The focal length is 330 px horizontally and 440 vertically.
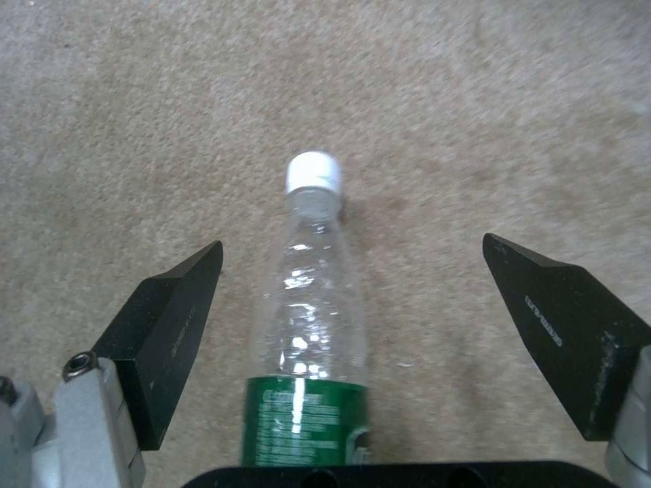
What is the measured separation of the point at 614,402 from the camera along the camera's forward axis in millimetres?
77

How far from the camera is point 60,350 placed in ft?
0.692

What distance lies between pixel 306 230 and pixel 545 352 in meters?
0.122

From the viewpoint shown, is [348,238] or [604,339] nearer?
[604,339]

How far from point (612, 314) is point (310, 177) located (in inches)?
5.36

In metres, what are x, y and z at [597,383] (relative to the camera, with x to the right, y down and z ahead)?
(0.064, 0.025, 0.078)

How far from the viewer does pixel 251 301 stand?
0.690 ft

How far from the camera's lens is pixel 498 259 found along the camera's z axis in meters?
0.121

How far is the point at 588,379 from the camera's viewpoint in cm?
8.0

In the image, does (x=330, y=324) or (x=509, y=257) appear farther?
(x=330, y=324)

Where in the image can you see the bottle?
(308, 339)

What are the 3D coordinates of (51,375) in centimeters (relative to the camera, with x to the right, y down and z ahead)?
(-17.5, 6.3, 20.7)

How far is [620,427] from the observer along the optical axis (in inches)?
2.96

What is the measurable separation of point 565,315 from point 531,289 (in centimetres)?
1.5

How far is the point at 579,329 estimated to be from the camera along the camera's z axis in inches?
3.27

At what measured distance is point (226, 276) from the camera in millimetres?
215
